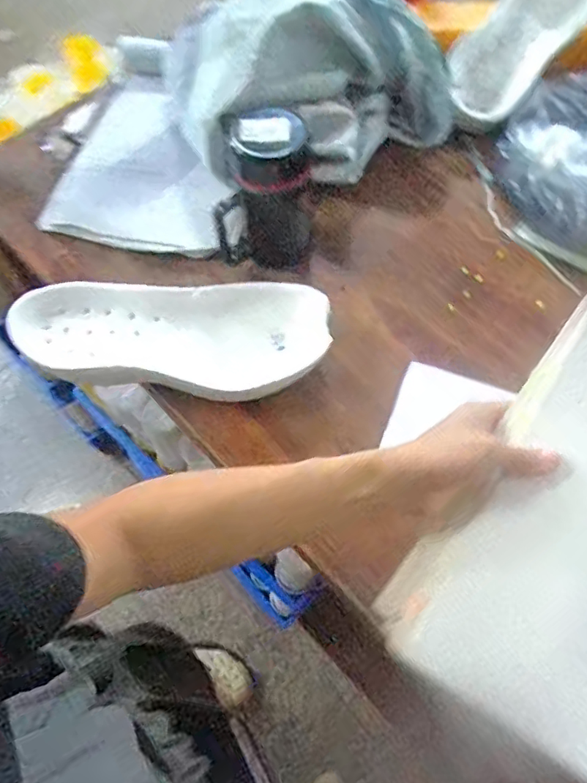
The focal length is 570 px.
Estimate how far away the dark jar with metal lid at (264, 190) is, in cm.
58.7
